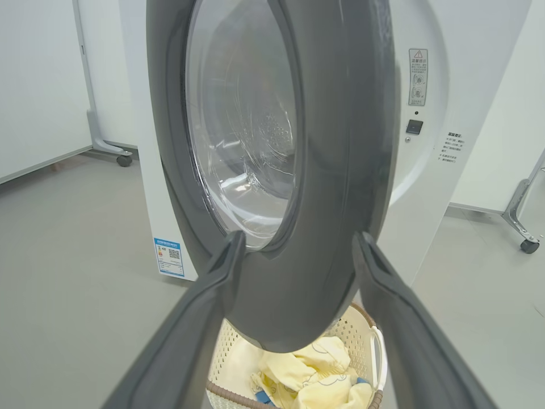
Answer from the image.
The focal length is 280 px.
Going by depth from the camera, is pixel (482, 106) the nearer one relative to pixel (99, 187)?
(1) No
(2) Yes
2
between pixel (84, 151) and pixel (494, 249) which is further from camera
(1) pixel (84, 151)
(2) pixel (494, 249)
1
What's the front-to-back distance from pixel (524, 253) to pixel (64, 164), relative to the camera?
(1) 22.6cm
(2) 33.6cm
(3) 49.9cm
2
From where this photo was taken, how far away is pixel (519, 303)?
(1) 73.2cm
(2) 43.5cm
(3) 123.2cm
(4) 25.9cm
1
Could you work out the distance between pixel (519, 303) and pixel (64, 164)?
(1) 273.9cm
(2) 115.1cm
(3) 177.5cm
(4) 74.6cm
3
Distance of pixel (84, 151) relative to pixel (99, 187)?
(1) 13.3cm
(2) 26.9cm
2
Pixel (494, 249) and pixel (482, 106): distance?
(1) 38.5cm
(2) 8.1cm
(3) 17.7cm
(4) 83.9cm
4
